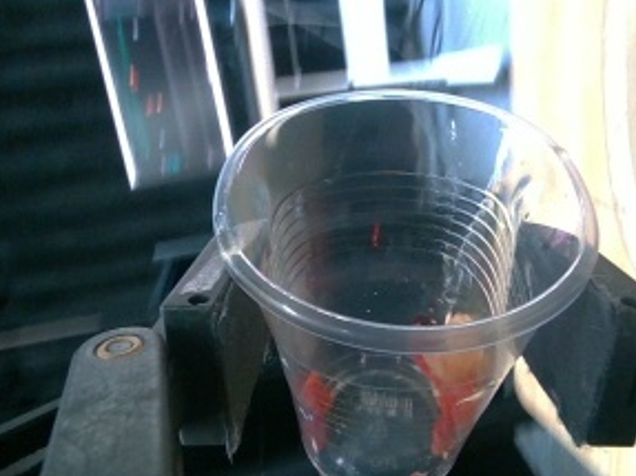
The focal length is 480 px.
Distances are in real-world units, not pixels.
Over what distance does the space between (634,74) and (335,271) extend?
0.116 meters

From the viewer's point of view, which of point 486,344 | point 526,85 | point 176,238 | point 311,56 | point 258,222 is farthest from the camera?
point 176,238

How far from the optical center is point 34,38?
1935mm

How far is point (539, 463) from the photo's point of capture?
1.428 meters

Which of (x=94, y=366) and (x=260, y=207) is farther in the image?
(x=260, y=207)

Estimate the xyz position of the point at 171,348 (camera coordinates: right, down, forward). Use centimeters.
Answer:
(-2.2, 1.7, 7.5)

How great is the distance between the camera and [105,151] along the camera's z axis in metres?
2.020

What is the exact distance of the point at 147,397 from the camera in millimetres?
61

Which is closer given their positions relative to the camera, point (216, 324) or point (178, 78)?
point (216, 324)

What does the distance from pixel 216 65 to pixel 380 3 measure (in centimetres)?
62.8

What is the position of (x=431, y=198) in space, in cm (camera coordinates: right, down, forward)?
(3.0, -1.1, 12.6)

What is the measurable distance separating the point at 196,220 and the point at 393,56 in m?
1.090

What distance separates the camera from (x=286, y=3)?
1841 millimetres

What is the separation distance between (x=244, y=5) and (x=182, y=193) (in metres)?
0.906

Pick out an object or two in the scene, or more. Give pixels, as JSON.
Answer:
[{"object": "clear plastic cup", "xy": [404, 288]}]

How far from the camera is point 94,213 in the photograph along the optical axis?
2.066m

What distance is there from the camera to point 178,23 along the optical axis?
1632 mm

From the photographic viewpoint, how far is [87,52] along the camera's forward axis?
1.948 meters
